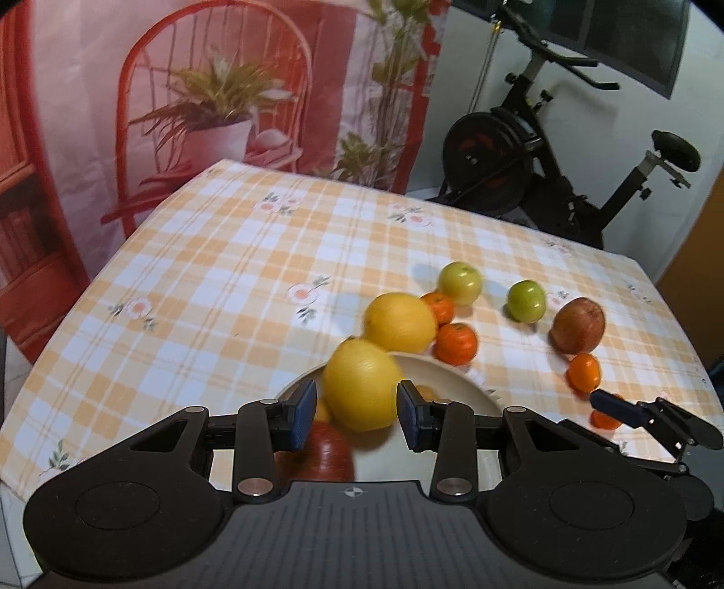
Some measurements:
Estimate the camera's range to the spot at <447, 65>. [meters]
1.219 m
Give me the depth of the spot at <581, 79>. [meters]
0.939 m
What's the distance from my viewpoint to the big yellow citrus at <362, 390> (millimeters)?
204 mm
